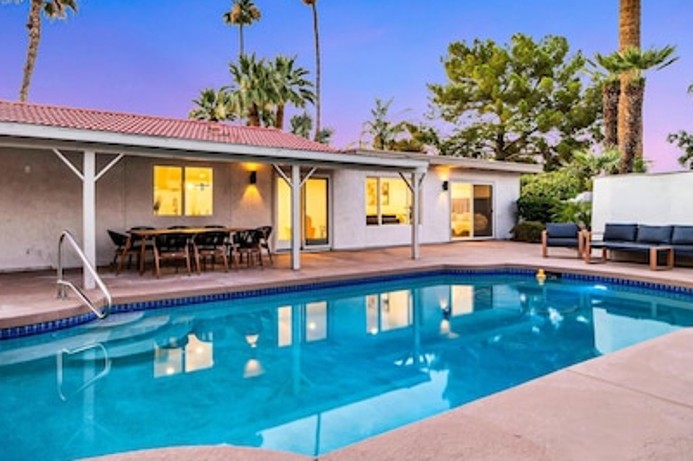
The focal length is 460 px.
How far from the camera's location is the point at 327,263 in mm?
10200

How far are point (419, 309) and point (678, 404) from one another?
4.52 meters

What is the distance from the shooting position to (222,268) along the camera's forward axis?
932 cm

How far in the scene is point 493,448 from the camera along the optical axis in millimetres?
2410

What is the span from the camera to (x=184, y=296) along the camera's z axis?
6.81 meters

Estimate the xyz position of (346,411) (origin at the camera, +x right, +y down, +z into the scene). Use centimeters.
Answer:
(-3, 149, 390)

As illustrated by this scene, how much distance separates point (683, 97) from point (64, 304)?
67.5ft

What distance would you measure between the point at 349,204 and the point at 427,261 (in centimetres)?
342

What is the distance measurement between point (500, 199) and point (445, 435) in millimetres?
15272

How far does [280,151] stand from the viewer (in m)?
8.67

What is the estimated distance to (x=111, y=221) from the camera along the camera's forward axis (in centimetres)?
937

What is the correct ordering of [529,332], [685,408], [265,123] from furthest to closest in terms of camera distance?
[265,123]
[529,332]
[685,408]

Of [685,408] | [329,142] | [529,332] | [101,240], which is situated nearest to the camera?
[685,408]

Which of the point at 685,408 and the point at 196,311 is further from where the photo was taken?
the point at 196,311

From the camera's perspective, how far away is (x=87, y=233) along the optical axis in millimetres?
6559

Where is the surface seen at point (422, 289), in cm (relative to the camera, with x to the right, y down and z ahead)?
(138, 111, 919)

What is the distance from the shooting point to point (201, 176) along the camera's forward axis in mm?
10700

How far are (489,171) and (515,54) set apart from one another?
9425mm

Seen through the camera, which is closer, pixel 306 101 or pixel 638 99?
pixel 638 99

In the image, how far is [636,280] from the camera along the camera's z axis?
925 centimetres

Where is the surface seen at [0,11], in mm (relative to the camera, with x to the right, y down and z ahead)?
(-18016, -11463, 21748)

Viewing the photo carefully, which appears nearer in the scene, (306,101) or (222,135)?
(222,135)

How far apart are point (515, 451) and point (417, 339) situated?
3.65m
